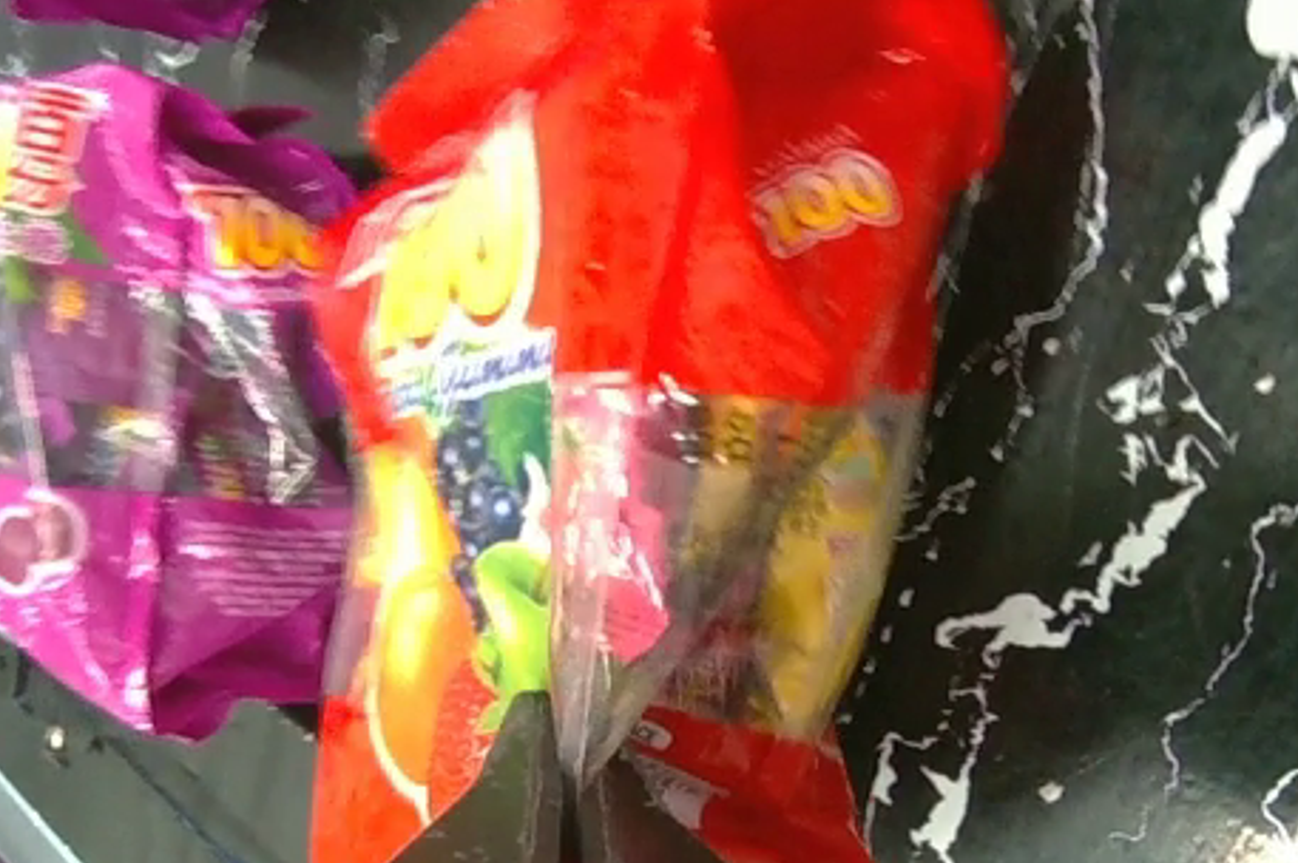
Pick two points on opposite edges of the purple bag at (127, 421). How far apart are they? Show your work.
Actual size ≈ 14.6 cm
Edge pixels: (127, 69), (127, 722)
Apparent size = 722 − 69 = 653 px
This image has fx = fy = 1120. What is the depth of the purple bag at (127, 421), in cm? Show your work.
Depth = focal length × actual size ÷ apparent size = 1120 × 14.6 ÷ 653 = 25.0 cm
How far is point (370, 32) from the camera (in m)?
0.269
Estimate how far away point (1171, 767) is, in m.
0.178
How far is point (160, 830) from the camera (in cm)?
37.4
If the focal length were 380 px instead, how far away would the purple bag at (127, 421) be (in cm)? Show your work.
Depth = focal length × actual size ÷ apparent size = 380 × 14.6 ÷ 653 = 8.5 cm
